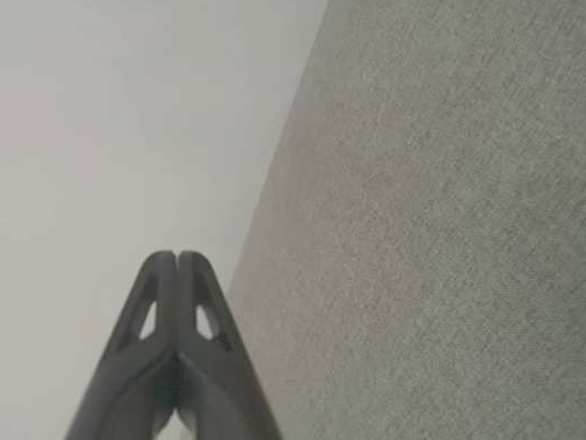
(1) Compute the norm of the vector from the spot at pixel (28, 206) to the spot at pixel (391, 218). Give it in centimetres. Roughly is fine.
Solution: My estimate is 42 centimeters.
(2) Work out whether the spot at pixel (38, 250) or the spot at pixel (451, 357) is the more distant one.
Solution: The spot at pixel (38, 250) is more distant.
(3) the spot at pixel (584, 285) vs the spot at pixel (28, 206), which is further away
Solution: The farther one is the spot at pixel (28, 206).
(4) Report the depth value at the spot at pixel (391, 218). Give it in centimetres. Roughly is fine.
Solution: 24 centimeters.
